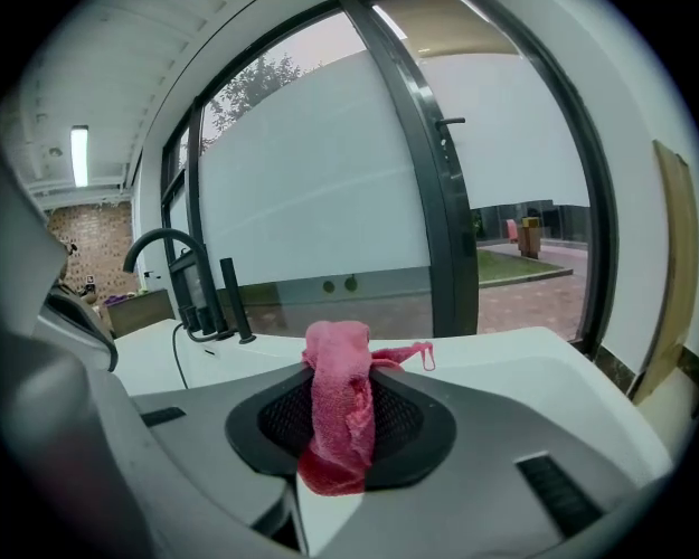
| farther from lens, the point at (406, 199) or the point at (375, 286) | the point at (375, 286) |
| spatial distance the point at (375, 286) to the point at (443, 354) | 0.547 meters |
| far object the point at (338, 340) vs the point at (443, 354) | the point at (443, 354) |
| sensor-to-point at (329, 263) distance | 0.766 meters |
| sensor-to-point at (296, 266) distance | 0.829 meters |
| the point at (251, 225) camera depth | 0.878 meters |
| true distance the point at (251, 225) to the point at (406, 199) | 0.843 meters |
